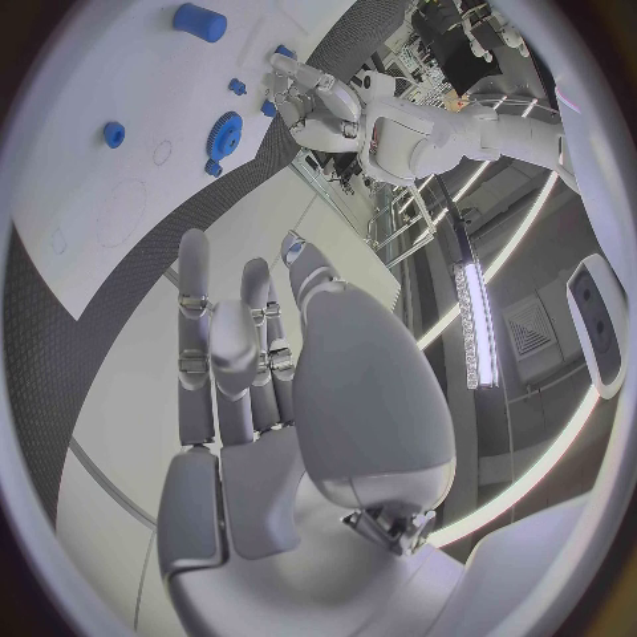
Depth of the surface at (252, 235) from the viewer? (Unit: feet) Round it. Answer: 4 feet
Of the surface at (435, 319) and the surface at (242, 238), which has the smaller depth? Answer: the surface at (242, 238)
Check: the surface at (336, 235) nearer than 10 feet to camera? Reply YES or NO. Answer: YES
